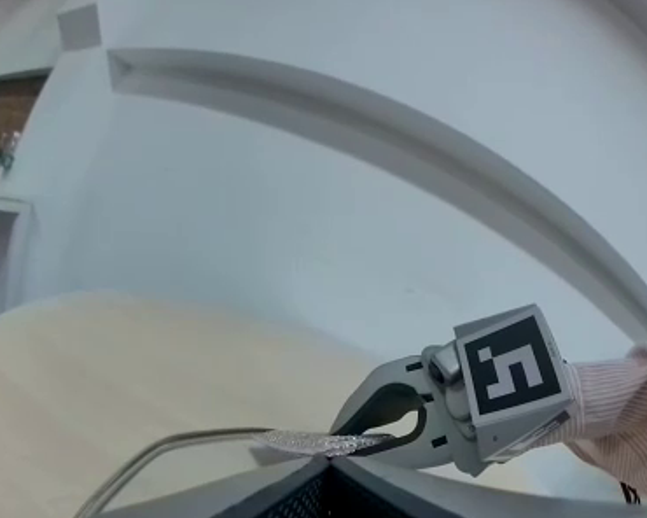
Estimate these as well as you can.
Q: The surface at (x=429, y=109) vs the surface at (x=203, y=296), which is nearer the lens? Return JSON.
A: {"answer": "surface at (x=429, y=109)"}
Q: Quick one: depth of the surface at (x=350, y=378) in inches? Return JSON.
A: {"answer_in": 21.7}
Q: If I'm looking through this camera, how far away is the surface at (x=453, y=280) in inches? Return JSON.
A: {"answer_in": 33.0}
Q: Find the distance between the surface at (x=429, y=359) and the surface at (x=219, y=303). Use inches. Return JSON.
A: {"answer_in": 34.3}
